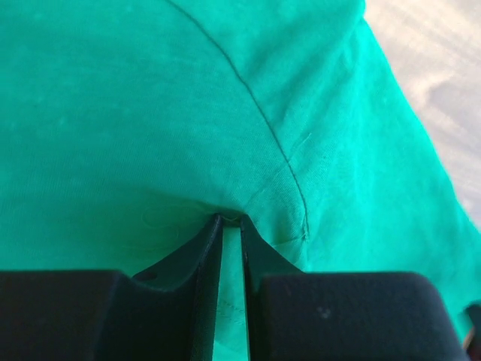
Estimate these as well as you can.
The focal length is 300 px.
Counting only the direction the gripper points, the green cloth at 155,116 is ahead of the jaw tips by two centimetres.
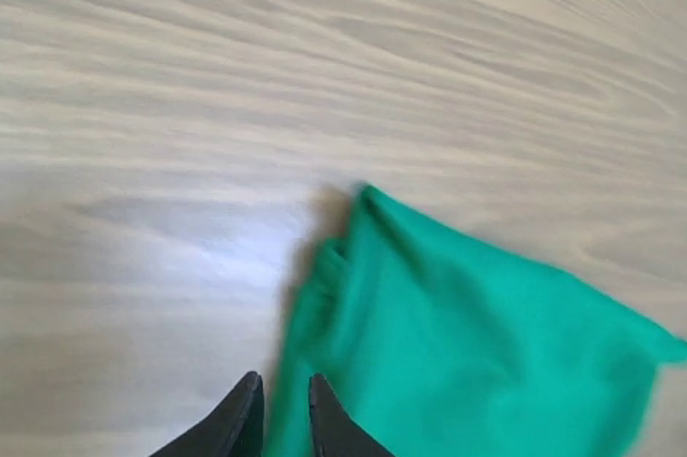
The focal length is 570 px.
Counting only the direction the gripper points, the green cloth at 485,364 is ahead of the jaw tips by nine centimetres.
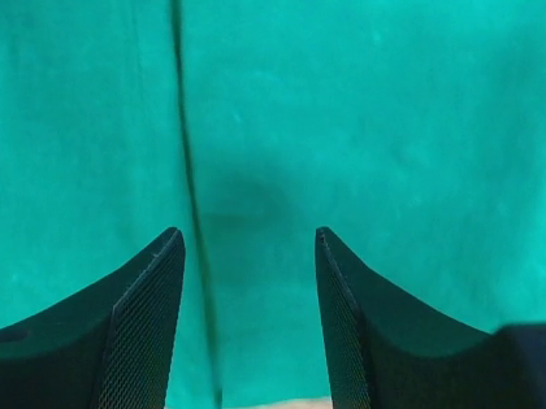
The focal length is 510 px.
Counting only the direction the gripper points, the green cloth at 247,53 is ahead of the jaw tips by five centimetres.
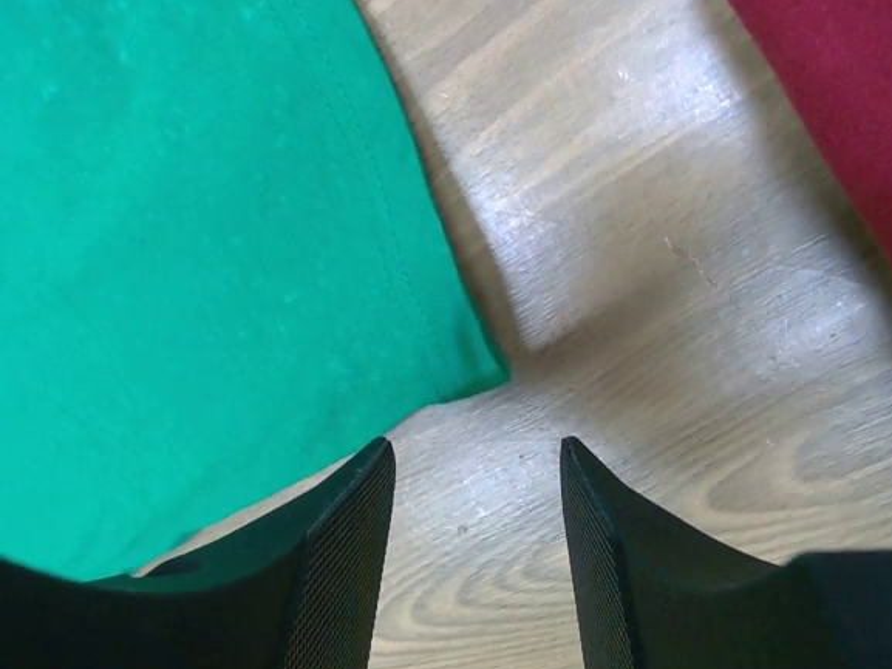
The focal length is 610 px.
Counting only the direction the gripper points, the green cloth at 235,298 is ahead of the jaw tips by six centimetres.
